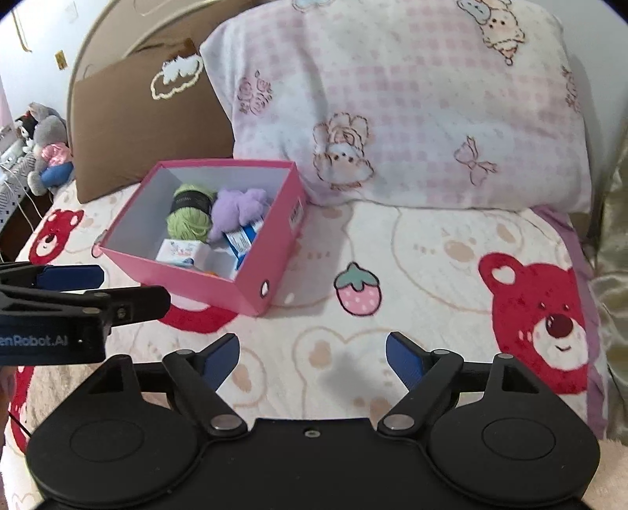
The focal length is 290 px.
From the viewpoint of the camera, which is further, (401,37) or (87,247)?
(87,247)

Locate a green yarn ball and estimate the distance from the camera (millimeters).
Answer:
[190,218], 441 millimeters

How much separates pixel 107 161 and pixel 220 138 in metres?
0.348

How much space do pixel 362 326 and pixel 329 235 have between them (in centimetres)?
15.9

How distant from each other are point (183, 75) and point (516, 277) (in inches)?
27.61

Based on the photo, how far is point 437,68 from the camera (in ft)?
1.076

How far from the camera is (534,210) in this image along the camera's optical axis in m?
0.385

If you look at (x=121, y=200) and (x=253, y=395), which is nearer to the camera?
(x=253, y=395)

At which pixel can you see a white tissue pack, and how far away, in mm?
(179,249), 421 mm

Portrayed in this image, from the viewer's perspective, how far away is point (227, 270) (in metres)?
0.453

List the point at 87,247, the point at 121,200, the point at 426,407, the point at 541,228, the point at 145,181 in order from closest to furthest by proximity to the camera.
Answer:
the point at 426,407
the point at 541,228
the point at 145,181
the point at 87,247
the point at 121,200

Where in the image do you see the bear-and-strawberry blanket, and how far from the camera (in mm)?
[393, 275], 400 mm

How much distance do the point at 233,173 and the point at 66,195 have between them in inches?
29.48

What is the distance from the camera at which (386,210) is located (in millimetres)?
459

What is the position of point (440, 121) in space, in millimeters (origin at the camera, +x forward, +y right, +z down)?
(370, 195, -227)

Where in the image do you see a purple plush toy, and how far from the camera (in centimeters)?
(238,212), 44.7 centimeters

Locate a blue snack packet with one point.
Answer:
[243, 239]

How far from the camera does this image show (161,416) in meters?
0.054

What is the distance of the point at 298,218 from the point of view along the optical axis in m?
0.447

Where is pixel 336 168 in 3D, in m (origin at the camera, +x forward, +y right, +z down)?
(0.442, 0.039, -0.164)

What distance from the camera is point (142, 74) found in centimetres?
47.5

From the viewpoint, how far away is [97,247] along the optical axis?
0.551 metres
